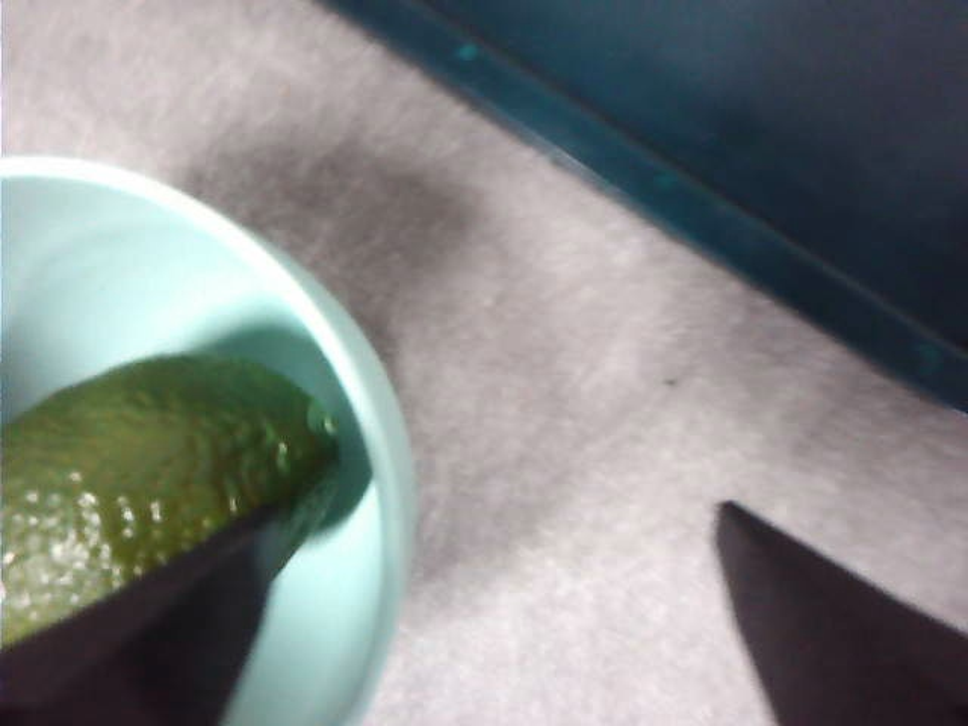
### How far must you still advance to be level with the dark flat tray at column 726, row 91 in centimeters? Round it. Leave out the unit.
4

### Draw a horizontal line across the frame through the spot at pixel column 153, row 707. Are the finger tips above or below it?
above

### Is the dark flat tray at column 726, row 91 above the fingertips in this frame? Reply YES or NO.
YES

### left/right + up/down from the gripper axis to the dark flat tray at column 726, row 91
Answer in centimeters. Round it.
right by 5, up by 7

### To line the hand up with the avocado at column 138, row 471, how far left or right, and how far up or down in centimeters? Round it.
left by 6, up by 2

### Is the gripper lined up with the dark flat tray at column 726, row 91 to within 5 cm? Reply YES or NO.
NO

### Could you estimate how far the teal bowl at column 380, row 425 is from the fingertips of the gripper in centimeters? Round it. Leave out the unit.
3

